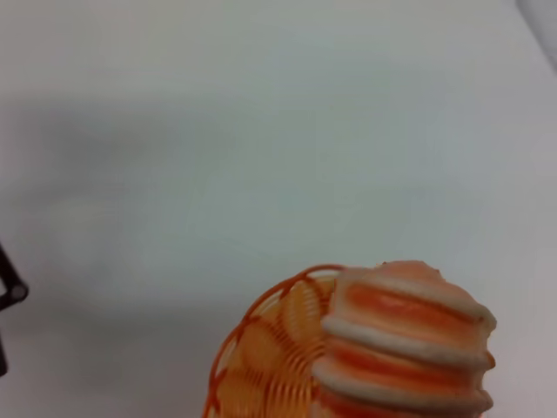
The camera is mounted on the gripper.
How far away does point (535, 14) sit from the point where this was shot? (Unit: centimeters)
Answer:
47.0 centimeters.
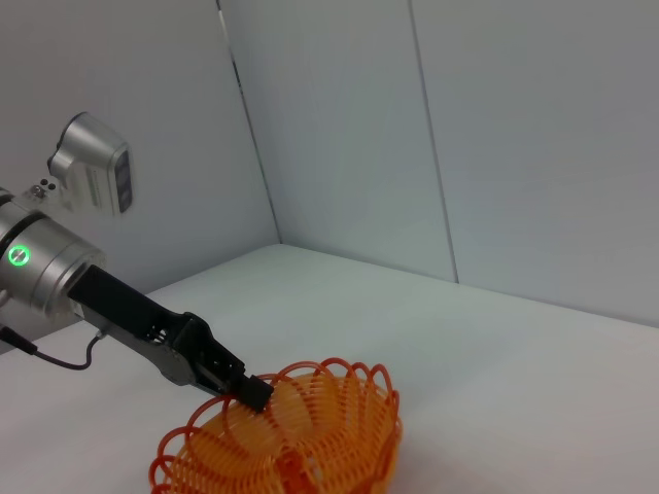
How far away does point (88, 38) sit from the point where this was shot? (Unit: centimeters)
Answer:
75.0 centimeters.
